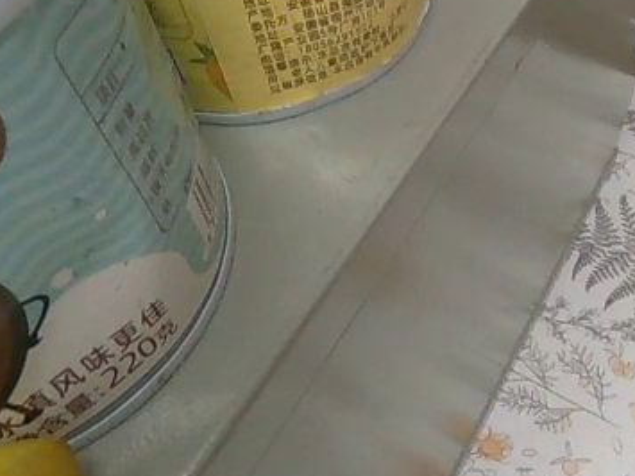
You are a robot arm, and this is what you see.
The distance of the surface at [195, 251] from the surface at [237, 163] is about 3 cm.
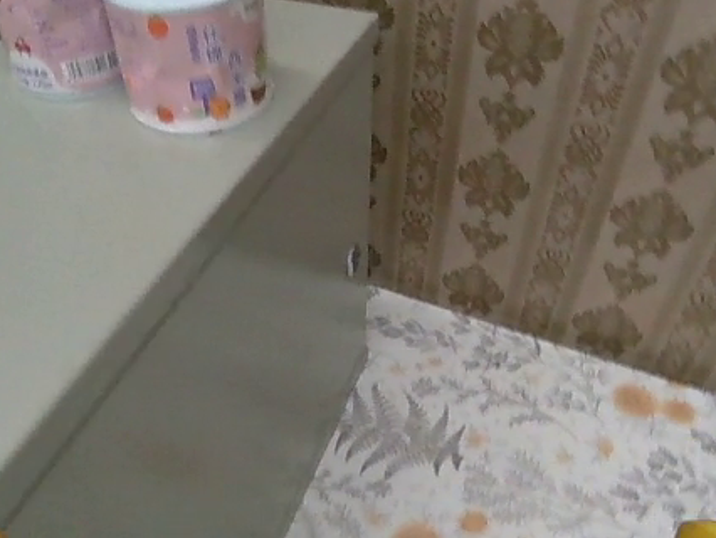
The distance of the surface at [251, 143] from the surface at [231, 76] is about 3 cm.
